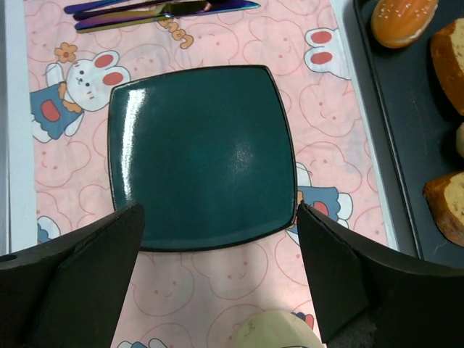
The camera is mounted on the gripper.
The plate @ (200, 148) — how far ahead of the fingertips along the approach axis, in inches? Around 5.0 inches to go.
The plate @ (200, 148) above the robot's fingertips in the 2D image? Yes.
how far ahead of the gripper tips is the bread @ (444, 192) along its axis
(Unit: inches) 3.1 inches along the approach axis.
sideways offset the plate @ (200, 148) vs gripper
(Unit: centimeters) Close to 2.7 centimeters to the left.
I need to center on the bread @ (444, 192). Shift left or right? Should be right.
